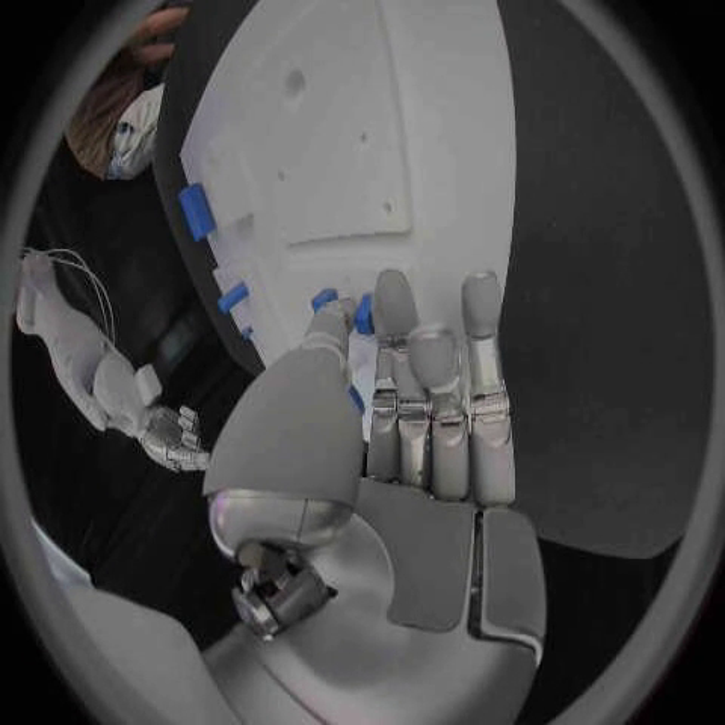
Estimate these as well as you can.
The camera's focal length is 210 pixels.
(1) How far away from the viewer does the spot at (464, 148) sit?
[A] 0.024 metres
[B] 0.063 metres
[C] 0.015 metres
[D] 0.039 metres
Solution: [B]
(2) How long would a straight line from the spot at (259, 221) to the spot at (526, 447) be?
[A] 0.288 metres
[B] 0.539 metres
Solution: [A]
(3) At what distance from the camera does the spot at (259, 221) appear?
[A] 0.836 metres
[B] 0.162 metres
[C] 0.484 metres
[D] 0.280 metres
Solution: [B]
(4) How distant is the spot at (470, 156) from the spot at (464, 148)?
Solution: 0.004 metres
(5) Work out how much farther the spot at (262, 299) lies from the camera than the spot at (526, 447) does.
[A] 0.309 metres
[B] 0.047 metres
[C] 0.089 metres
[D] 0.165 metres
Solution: [C]
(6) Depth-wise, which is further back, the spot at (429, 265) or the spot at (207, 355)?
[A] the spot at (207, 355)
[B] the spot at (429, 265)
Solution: [A]
